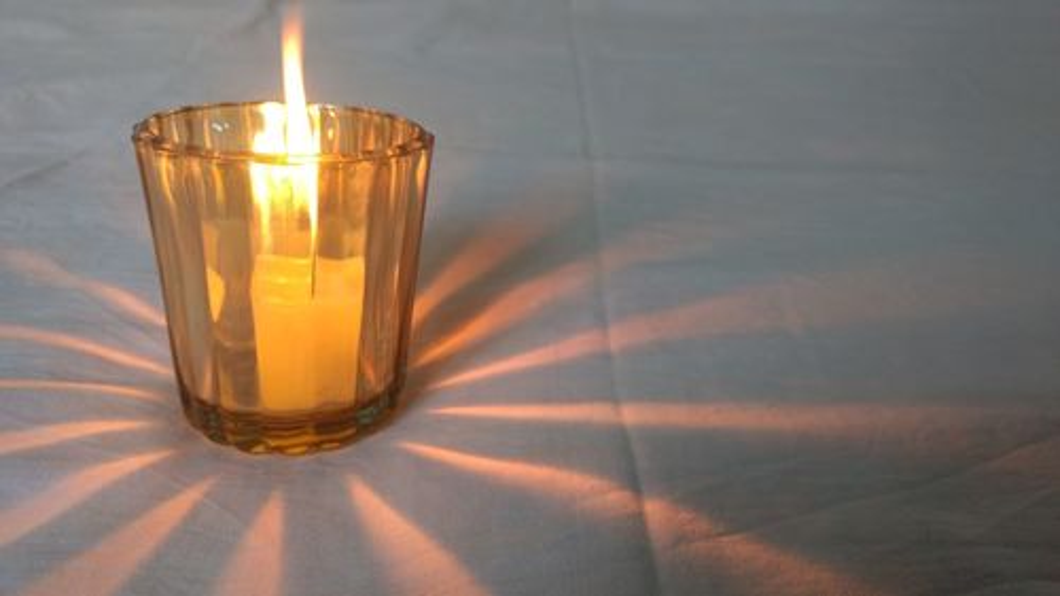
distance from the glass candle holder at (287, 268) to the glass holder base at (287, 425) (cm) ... 3.4
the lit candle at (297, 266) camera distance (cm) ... 39.4
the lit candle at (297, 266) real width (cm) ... 2.3
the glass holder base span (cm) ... 4.4
